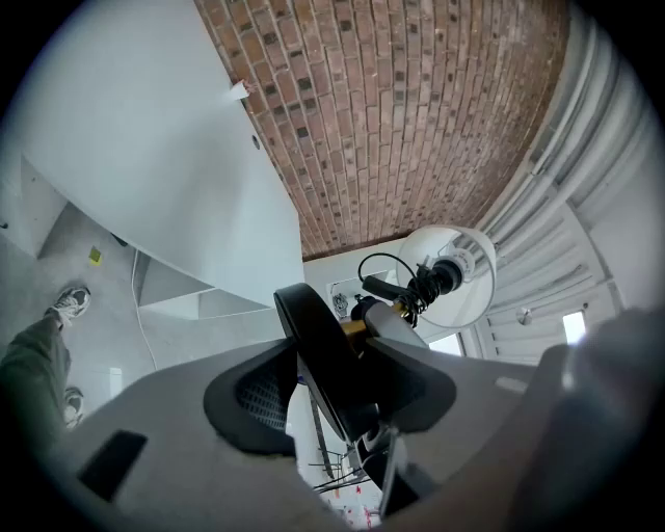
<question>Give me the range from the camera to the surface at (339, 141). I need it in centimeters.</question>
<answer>58.4 centimeters</answer>
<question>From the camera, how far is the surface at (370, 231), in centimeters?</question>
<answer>123.5 centimeters</answer>
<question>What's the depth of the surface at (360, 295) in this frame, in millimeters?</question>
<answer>1801 millimeters</answer>
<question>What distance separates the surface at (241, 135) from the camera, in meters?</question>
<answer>0.369 meters</answer>
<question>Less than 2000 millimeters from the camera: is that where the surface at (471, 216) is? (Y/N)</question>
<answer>Y</answer>
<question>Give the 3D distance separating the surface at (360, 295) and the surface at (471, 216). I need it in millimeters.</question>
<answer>1494 millimeters</answer>
